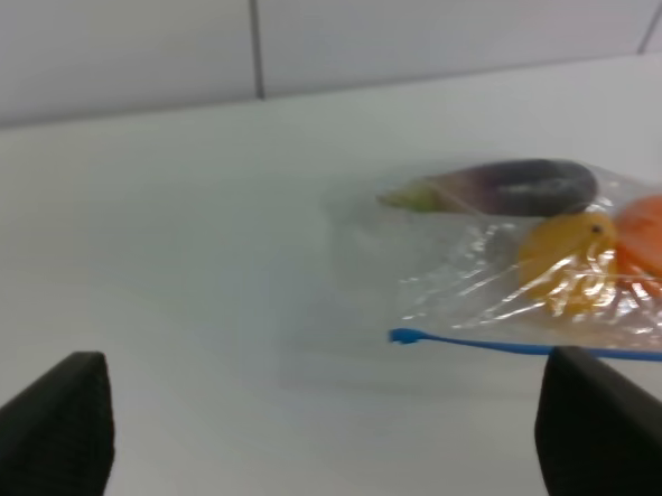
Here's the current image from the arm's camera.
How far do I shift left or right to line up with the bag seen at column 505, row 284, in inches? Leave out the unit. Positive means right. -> 5.4
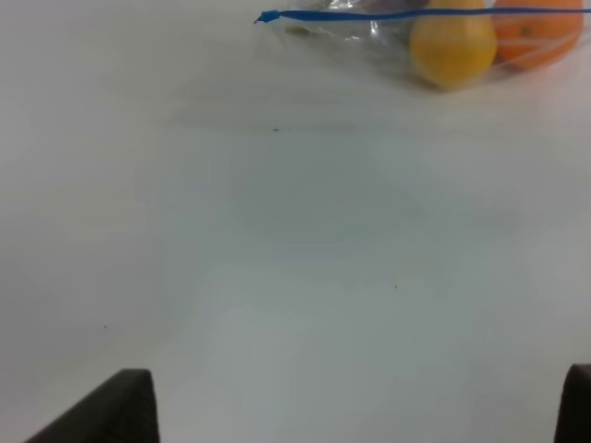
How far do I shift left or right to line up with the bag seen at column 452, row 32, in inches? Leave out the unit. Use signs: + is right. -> 3.0
